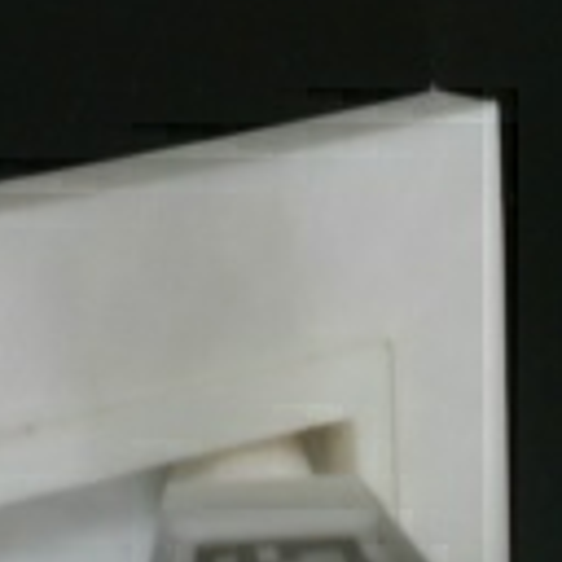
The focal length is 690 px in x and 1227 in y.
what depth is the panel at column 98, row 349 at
~4 inches.
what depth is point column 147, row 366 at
~4 inches.
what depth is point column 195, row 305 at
~4 inches.
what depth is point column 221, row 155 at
~5 inches.
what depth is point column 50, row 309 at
~4 inches.
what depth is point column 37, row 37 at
~5 inches.
